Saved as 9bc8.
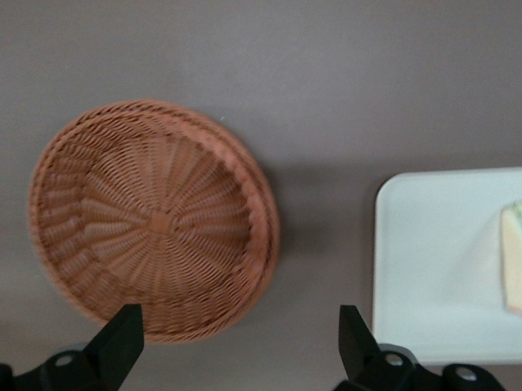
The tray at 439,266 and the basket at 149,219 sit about 378 mm from each other.
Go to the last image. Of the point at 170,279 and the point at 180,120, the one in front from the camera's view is the point at 180,120.
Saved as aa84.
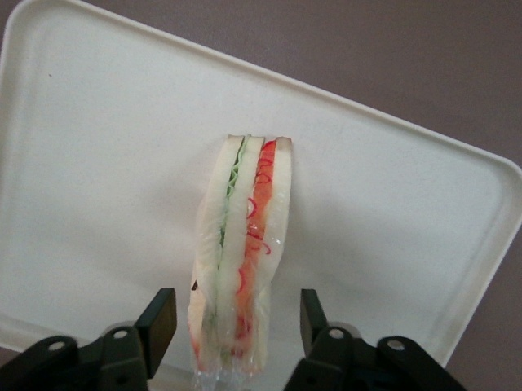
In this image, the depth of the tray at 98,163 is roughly 230 mm.
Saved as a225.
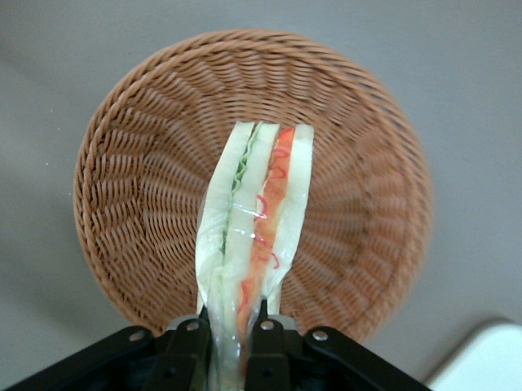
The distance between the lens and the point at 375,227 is 285 mm.
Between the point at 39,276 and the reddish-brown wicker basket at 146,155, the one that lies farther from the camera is the point at 39,276.
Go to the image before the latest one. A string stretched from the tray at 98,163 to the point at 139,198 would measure 39 mm.
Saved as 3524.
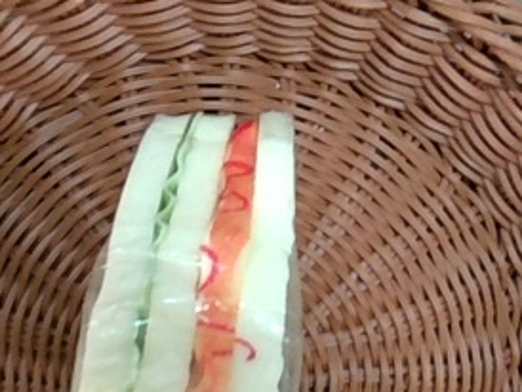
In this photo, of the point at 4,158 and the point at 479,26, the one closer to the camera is the point at 479,26.
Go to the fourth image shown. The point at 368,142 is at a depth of 260 mm.
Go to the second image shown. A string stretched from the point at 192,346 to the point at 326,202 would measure 132 mm.
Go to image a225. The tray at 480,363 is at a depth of 335 mm.
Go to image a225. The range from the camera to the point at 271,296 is 133 mm.
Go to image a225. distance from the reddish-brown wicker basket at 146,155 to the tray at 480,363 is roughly 404 mm
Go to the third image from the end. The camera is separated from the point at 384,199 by 236 mm.
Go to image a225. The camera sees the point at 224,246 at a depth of 137 mm.
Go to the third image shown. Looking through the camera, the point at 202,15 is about 274 mm away.
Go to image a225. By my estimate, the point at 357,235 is 299 mm from the camera.
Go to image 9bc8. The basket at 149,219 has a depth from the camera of 428 mm.
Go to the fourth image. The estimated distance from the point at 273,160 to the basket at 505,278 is 103 mm.
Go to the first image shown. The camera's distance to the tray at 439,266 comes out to 425 mm.
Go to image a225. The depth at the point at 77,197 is 266 mm.
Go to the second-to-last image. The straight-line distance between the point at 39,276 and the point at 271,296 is 332 mm.
